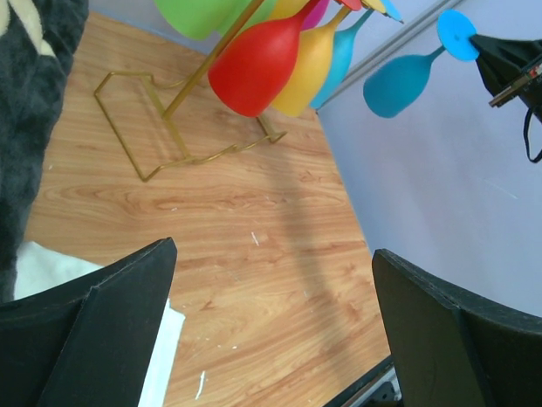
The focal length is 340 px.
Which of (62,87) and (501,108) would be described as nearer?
(62,87)

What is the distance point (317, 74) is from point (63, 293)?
0.411m

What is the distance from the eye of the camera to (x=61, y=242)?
0.385 m

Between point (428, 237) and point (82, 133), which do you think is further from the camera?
point (428, 237)

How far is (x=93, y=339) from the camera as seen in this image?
84 mm

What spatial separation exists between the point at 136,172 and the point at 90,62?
187 millimetres

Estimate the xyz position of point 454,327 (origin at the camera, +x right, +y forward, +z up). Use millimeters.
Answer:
(44, 79, -29)

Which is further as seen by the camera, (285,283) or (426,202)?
(426,202)

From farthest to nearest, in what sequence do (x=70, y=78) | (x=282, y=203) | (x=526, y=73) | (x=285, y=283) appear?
(x=282, y=203), (x=285, y=283), (x=70, y=78), (x=526, y=73)

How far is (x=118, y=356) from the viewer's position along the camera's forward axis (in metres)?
0.097

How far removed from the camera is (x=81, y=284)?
9.2 centimetres

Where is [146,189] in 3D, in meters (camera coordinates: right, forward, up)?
(-0.179, 0.490, 0.021)

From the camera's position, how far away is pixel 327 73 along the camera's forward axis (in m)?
0.454

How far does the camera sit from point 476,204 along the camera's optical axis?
763mm

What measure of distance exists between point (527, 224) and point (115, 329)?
2.751ft

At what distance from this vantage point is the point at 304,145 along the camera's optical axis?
2.800 ft

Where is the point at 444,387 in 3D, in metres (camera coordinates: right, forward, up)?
(0.043, 0.083, -0.046)

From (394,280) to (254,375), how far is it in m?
0.430

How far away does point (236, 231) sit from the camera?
577 mm

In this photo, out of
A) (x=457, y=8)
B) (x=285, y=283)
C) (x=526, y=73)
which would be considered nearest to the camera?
(x=526, y=73)

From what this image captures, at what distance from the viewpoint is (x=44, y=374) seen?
0.219 feet

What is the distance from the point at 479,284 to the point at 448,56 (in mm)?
536

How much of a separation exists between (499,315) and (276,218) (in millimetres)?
586
